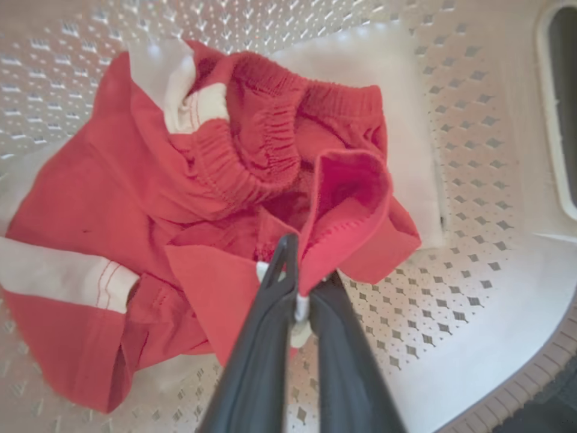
### So how far away from us is the clothing at (109, 198) in this picture (m)? Format: JSON
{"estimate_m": 0.157}

### Can you tell if the spot at pixel (387, 309) is closer to the camera than the spot at pixel (388, 364)? Format: JSON
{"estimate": false}

### Find the depth of the spot at pixel (410, 39). Give it in m. Format: JSON
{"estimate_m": 0.153}

